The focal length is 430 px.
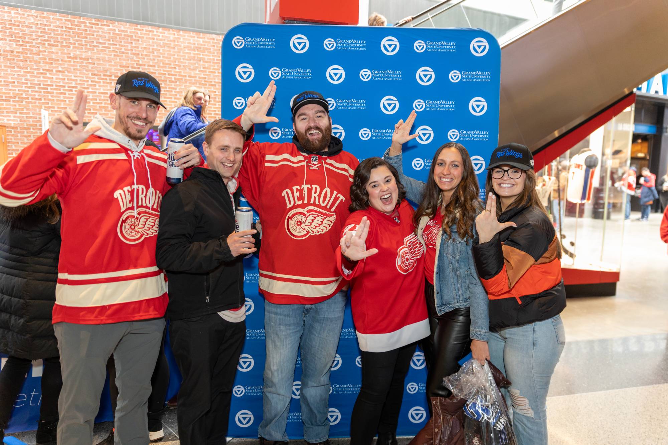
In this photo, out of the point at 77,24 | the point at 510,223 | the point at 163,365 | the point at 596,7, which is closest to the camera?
the point at 510,223

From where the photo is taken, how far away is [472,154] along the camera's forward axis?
2.79m

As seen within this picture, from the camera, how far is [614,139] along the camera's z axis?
6164 mm

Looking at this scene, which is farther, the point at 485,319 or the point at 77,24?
the point at 77,24

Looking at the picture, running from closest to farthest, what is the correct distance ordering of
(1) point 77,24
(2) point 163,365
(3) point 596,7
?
1. (2) point 163,365
2. (3) point 596,7
3. (1) point 77,24

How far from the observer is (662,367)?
13.0ft

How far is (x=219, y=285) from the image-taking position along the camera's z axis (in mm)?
2035

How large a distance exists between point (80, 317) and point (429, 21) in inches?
217

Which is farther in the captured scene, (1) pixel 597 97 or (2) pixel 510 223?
(1) pixel 597 97

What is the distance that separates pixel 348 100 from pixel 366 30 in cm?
46

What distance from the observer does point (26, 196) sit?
1.71 meters

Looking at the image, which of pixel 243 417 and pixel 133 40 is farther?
pixel 133 40

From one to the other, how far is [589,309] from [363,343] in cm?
483

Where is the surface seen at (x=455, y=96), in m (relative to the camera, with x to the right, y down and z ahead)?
(0.80, -0.82, 2.78)

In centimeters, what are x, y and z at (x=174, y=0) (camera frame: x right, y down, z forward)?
(-362, -502, 963)

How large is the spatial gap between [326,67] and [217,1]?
883 cm

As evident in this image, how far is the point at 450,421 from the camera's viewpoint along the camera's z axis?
208 cm

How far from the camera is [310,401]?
2434mm

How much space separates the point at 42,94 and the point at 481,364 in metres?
10.2

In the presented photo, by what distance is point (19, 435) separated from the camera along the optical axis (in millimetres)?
2727

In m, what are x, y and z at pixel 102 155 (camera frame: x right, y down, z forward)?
(-1.03, -0.30, 1.89)

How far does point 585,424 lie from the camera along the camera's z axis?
298 centimetres

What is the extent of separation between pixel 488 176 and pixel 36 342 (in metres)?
2.60
